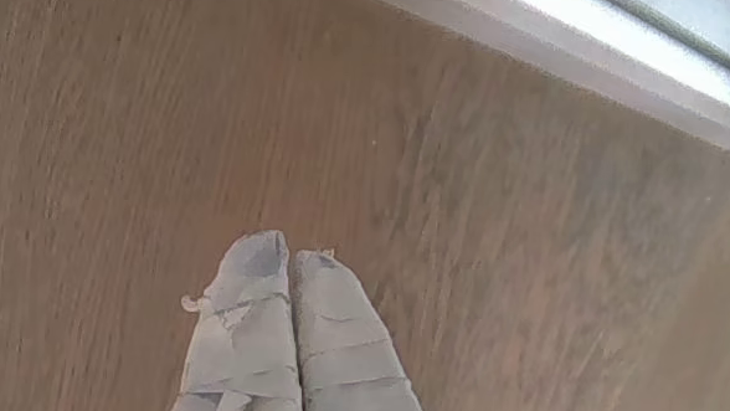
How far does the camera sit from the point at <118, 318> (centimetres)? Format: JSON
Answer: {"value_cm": 41.6}
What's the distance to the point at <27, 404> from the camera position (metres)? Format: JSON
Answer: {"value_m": 0.385}
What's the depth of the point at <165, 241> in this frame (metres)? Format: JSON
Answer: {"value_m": 0.430}
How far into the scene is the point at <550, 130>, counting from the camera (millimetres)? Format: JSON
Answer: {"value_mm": 656}
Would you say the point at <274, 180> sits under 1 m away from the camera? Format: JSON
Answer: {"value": true}
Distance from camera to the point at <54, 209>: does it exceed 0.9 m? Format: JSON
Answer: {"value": false}
